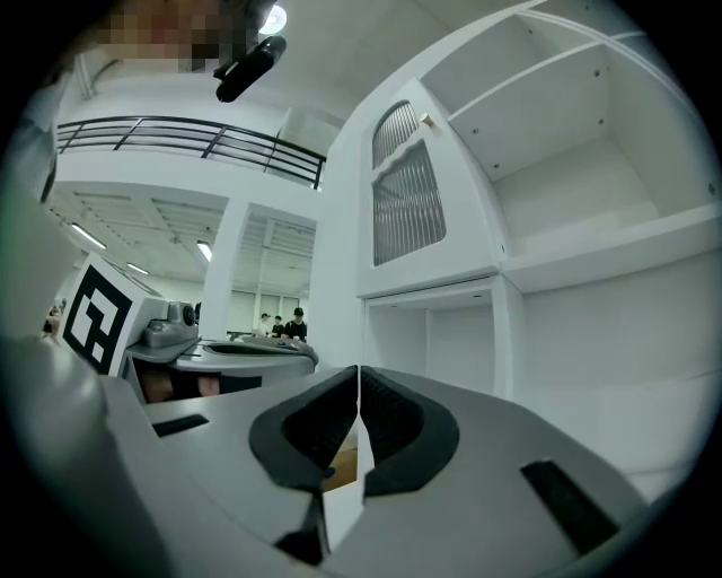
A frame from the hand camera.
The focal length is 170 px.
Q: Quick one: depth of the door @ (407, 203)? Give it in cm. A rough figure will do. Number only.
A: 31
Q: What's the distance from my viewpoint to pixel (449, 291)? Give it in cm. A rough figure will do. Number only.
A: 23
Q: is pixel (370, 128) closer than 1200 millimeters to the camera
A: Yes
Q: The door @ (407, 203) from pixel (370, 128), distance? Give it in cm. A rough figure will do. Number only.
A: 45
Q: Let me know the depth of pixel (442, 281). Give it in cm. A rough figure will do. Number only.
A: 23
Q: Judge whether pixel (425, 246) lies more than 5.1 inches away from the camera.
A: Yes
